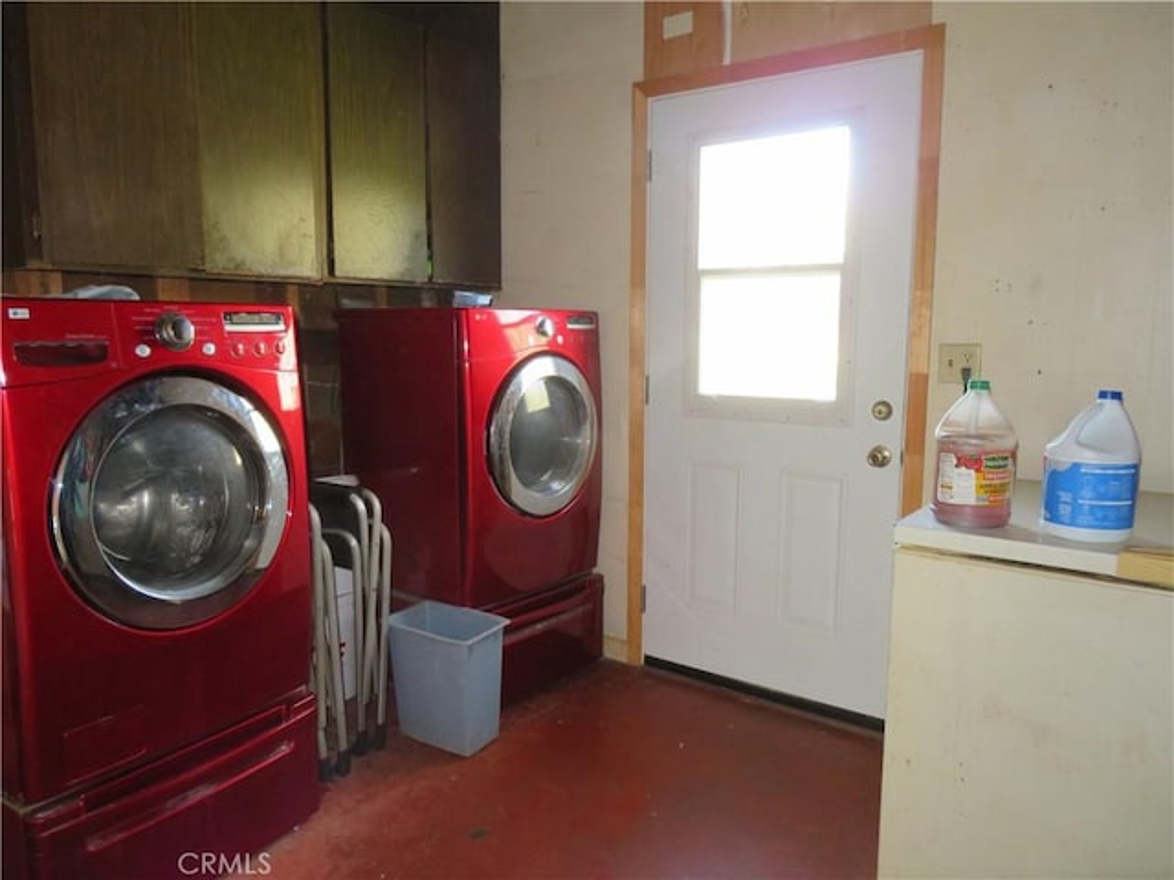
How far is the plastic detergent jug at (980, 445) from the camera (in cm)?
135.0
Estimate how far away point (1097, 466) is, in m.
1.271
